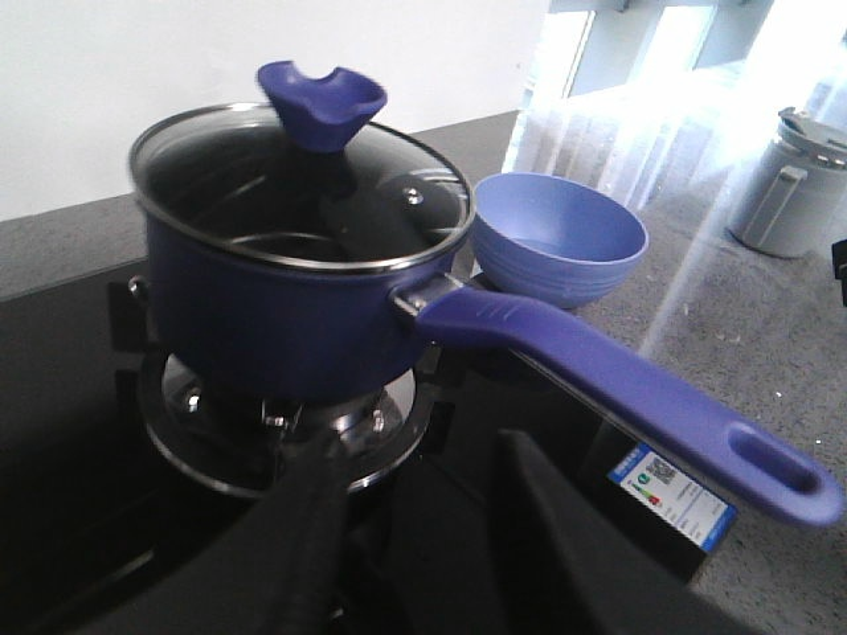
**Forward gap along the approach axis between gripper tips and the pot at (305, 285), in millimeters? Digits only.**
164

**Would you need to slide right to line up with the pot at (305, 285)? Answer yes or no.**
No

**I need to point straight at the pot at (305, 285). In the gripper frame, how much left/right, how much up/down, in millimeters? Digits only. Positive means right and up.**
[-48, -23]

